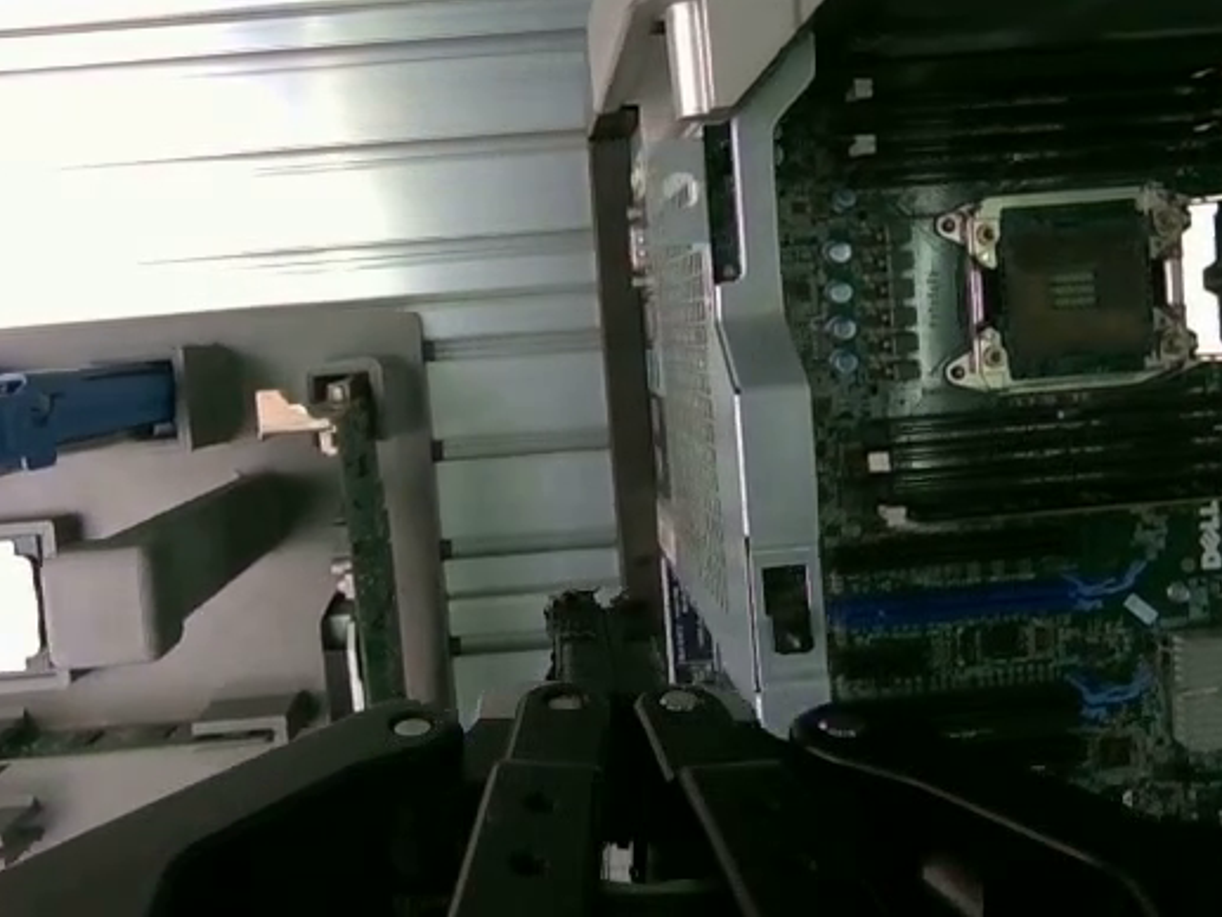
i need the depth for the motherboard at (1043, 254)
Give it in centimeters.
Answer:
35.0 centimeters
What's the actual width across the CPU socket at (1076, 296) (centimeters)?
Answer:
8.2 centimeters
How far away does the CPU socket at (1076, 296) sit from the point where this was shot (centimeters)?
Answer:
35.1 centimeters
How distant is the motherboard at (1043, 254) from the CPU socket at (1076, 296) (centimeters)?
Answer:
2.1 centimeters
